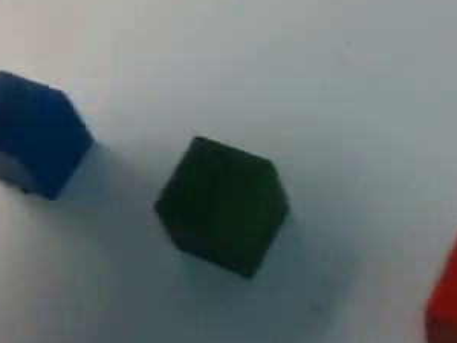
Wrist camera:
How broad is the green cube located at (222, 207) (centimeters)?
6.7 cm
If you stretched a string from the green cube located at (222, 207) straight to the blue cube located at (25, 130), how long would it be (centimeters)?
13.0 cm
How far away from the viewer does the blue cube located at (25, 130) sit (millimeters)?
531 mm
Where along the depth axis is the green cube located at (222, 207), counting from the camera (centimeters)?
48.4 cm
